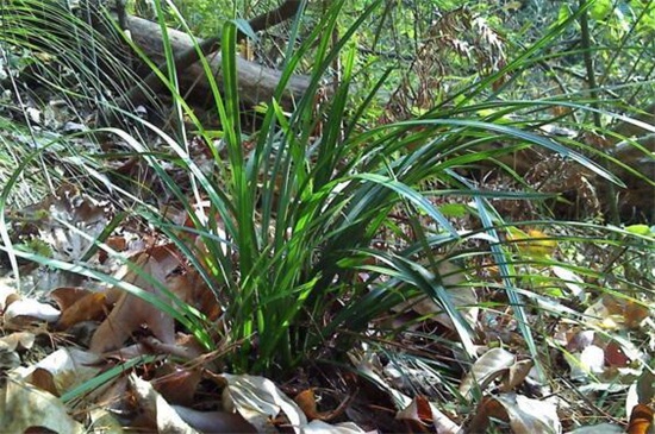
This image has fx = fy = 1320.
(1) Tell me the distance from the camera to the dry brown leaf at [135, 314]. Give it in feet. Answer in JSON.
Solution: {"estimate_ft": 5.8}
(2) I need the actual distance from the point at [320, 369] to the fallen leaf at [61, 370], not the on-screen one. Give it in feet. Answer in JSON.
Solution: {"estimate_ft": 1.1}
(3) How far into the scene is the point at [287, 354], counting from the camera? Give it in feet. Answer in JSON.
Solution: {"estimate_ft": 5.7}
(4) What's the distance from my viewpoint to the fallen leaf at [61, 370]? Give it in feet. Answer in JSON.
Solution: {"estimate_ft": 5.4}
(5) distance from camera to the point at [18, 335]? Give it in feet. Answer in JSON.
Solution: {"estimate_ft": 5.7}
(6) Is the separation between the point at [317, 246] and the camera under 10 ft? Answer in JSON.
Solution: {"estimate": true}
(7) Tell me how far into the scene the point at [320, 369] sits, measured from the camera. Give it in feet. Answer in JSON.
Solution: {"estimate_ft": 5.8}
